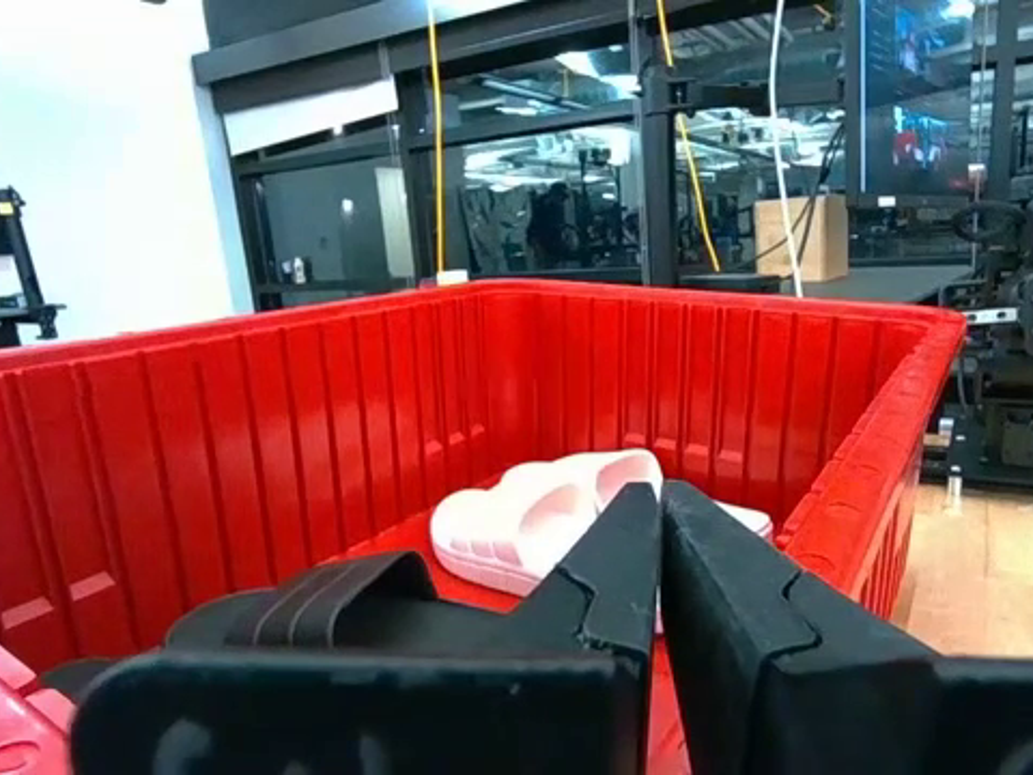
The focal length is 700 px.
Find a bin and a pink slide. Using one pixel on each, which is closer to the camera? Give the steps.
Bin: pixel (145, 470), depth ≈ 43.2 cm
Pink slide: pixel (508, 528), depth ≈ 51.0 cm
Depths: 43.2 < 51.0
Answer: bin
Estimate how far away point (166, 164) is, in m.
4.90
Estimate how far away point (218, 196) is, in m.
5.36
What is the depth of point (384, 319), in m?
0.59
